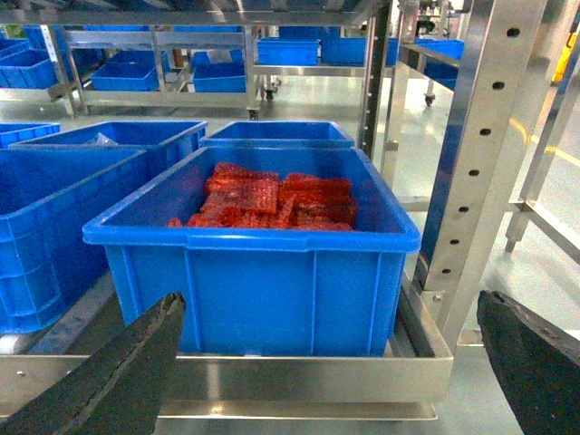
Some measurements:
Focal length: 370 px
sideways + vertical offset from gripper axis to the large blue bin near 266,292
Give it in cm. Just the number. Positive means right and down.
-4.5, 18.8

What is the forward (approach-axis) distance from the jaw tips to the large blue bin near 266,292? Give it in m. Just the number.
0.226

